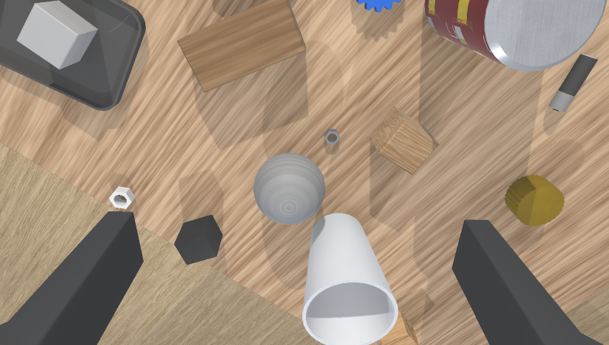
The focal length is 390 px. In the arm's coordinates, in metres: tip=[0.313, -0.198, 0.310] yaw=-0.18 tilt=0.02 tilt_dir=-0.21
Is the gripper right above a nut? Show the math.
Nut: pixel (333, 140)
Spot straight below the gripper: (296, 67)
Offset right in the image ~ 0.037 m
Offset up in the image ~ -0.069 m
Image right, in the arm's axes = (cos(yaw), sin(yaw)) = (cos(-0.18), sin(-0.18)) = (0.984, -0.179)
Image up, in the arm's axes = (-sin(yaw), cos(yaw)) = (0.179, 0.984)
Move = offset right * image right + offset up * image up = 0.037 * (0.984, -0.179) + (-0.069) * (0.179, 0.984) = (0.024, -0.075) m
New position = tip + move = (0.313, -0.198) + (0.024, -0.075) = (0.337, -0.273) m
Length of the move = sqrt(0.024**2 + (-0.075)**2) = 0.079 m
Lined up (within 0.02 m)? 0.079 >= 0.02, so no
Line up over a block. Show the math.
Block: pixel (243, 44)
Spot straight below the gripper: (296, 67)
Offset right in the image ~ -0.042 m
Offset up in the image ~ 0.024 m
Image right, in the arm's axes = (cos(yaw), sin(yaw)) = (cos(-0.18), sin(-0.18)) = (0.984, -0.179)
Image up, in the arm's axes = (-sin(yaw), cos(yaw)) = (0.179, 0.984)
Move = offset right * image right + offset up * image up = -0.042 * (0.984, -0.179) + 0.024 * (0.179, 0.984) = (-0.037, 0.031) m
New position = tip + move = (0.313, -0.198) + (-0.037, 0.031) = (0.276, -0.167) m
Length of the move = sqrt((-0.037)**2 + 0.031**2) = 0.048 m
Lined up before the move (within 0.02 m)? 0.048 >= 0.02, so no
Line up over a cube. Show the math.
Cube: pixel (57, 34)
Spot straight below the gripper: (296, 67)
Offset right in the image ~ -0.181 m
Offset up in the image ~ 0.028 m
Image right, in the arm's axes = (cos(yaw), sin(yaw)) = (cos(-0.18), sin(-0.18)) = (0.984, -0.179)
Image up, in the arm's axes = (-sin(yaw), cos(yaw)) = (0.179, 0.984)
Move = offset right * image right + offset up * image up = -0.181 * (0.984, -0.179) + 0.028 * (0.179, 0.984) = (-0.173, 0.060) m
New position = tip + move = (0.313, -0.198) + (-0.173, 0.060) = (0.140, -0.138) m
Length of the move = sqrt((-0.173)**2 + 0.060**2) = 0.183 m
Lined up before the move (within 0.02 m)? 0.183 >= 0.02, so no
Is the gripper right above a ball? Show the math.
Ball: pixel (289, 188)
Spot straight below the gripper: (296, 67)
Offset right in the image ~ -0.004 m
Offset up in the image ~ -0.088 m
Image right, in the arm's axes = (cos(yaw), sin(yaw)) = (cos(-0.18), sin(-0.18)) = (0.984, -0.179)
Image up, in the arm's axes = (-sin(yaw), cos(yaw)) = (0.179, 0.984)
Move = offset right * image right + offset up * image up = -0.004 * (0.984, -0.179) + (-0.088) * (0.179, 0.984) = (-0.020, -0.086) m
New position = tip + move = (0.313, -0.198) + (-0.020, -0.086) = (0.293, -0.284) m
Length of the move = sqrt((-0.020)**2 + (-0.086)**2) = 0.088 m
Lined up (within 0.02 m)? 0.088 >= 0.02, so no
